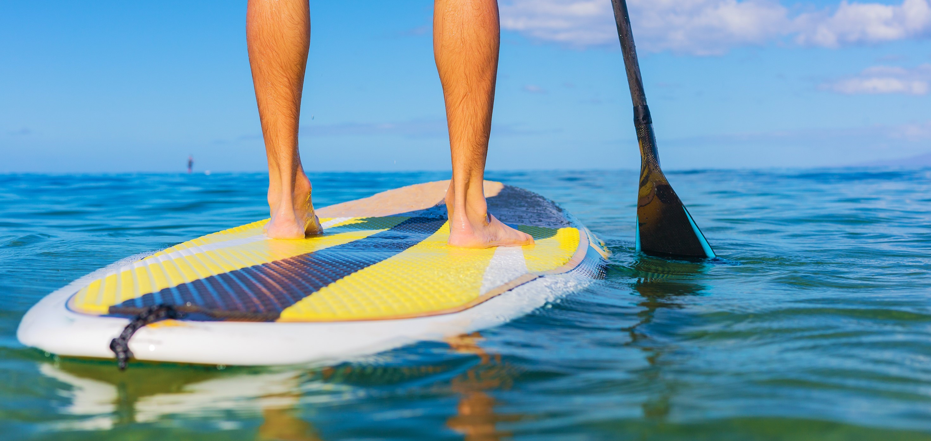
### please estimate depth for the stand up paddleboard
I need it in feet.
Around 5.3 feet

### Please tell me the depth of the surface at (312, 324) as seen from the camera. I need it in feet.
Around 4.6 feet

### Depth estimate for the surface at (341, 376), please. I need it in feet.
Around 4.4 feet

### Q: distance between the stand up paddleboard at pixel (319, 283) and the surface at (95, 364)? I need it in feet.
Around 1.5 feet

